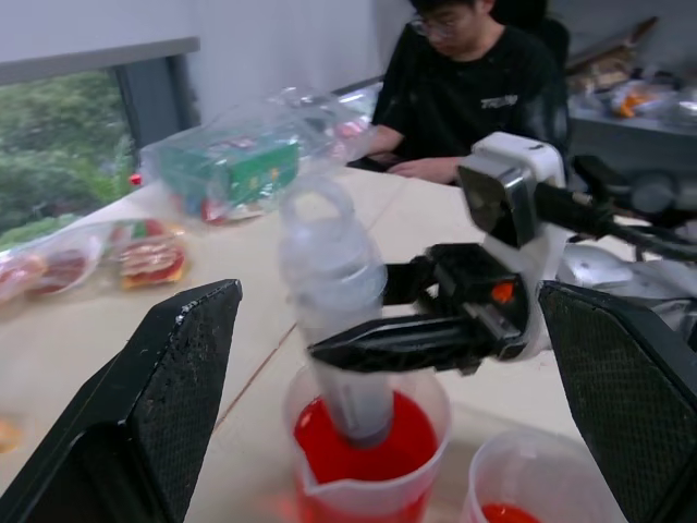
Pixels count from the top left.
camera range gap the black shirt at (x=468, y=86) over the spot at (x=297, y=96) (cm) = 29.3
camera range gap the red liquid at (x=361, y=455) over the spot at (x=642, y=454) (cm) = 17.4
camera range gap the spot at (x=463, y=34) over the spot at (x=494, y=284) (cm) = 72.9
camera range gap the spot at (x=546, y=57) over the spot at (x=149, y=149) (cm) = 39.3
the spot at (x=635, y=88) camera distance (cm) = 135.0
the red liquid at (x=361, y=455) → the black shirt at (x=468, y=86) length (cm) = 99.5
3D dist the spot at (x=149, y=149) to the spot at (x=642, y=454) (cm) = 64.8
